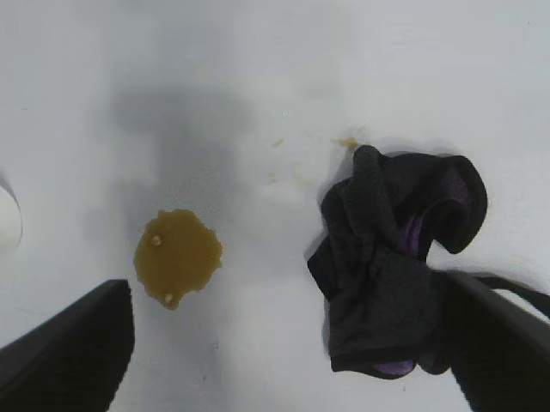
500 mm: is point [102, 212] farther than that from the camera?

No

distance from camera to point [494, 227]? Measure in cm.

23.4 cm

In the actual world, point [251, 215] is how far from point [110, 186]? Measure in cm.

10.3 cm

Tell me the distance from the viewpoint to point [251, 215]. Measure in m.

0.271 m

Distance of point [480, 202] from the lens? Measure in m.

0.229 m

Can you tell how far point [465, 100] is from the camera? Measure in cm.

24.0 cm

